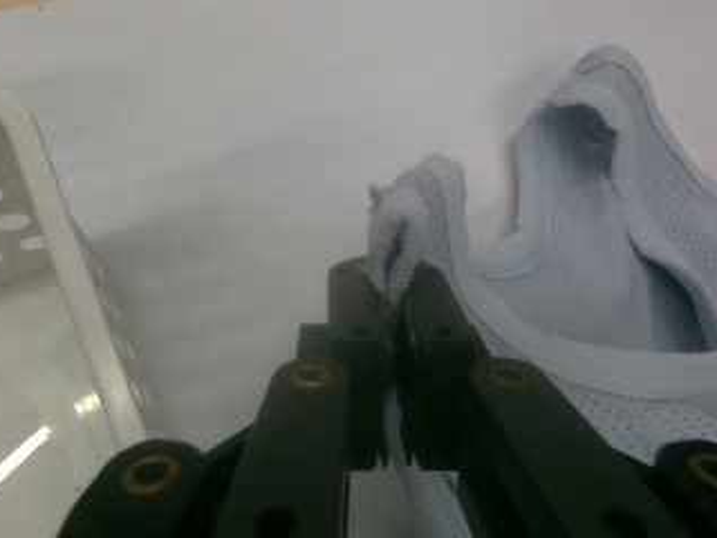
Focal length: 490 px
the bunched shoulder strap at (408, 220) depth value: 4.0 inches.
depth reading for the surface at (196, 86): 8.1 inches.
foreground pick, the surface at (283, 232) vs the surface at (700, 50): The surface at (283, 232).
